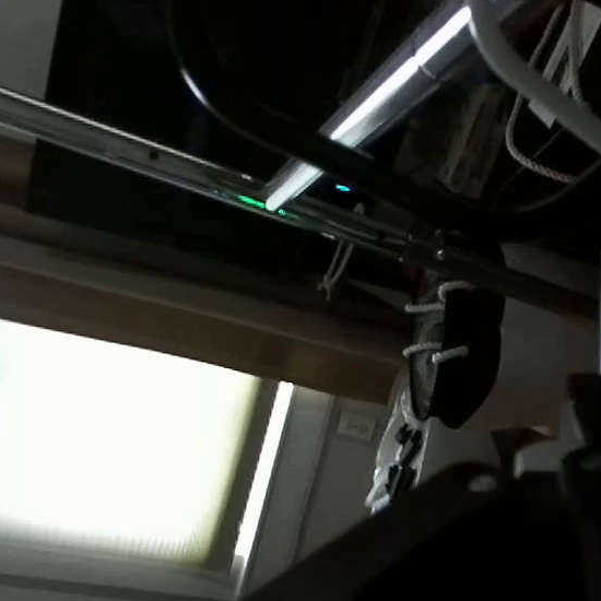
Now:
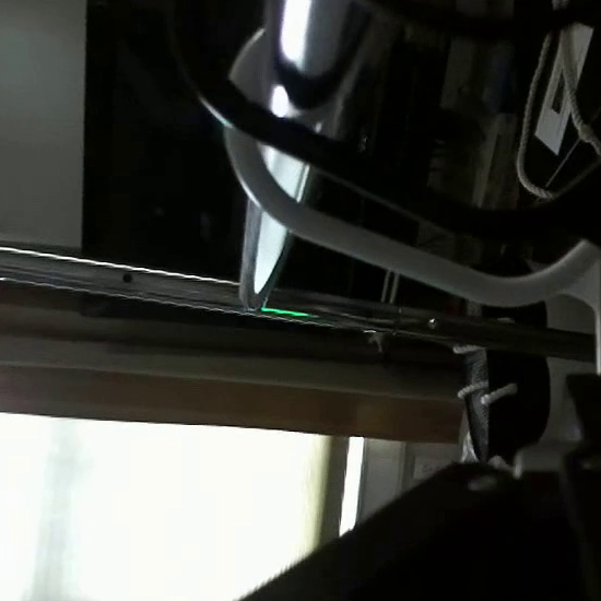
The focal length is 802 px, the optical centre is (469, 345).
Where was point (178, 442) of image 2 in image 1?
[102, 360]
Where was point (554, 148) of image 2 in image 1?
[547, 121]
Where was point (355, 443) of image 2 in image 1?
[284, 388]
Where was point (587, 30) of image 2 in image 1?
[599, 10]
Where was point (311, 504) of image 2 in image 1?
[230, 442]
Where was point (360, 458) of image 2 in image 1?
[286, 404]
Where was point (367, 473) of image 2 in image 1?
[291, 421]
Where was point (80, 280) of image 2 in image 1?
[107, 148]
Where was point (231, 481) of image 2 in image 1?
[150, 408]
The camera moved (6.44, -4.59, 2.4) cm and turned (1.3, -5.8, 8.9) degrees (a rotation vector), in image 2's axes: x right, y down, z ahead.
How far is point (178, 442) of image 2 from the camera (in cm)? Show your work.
Match in image 1: (102, 360)
Lens distortion: small
With the camera's turn undone = (102, 360) rotated by (-1.3, 5.8, -8.9) degrees = (203, 426)
Parallax in x = 203 − 178 = 25 px
Pixels from centre = 203 − 469 = -266 px
Depth = (focal length × move right − pixels from centre × move ahead) / parallax = (802 × 6.44 − (-266) × 2.4) / 25 = (5164.88 − (-638.4)) / 25 = 5803.28 / 25 = 232.1 cm
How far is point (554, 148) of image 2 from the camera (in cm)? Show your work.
Match in image 1: (547, 121)
Lens distortion: small
With the camera's turn undone = (547, 121) rotated by (-1.3, 5.8, -8.9) degrees = (594, 122)
Parallax in x = 594 − 554 = 40 px
Pixels from centre = 594 − 469 = 125 px
Depth = (focal length × move right − pixels from centre × move ahead) / parallax = (802 × 6.44 − 125 × 2.4) / 40 = (5164.88 − 300) / 40 = 4864.88 / 40 = 121.6 cm
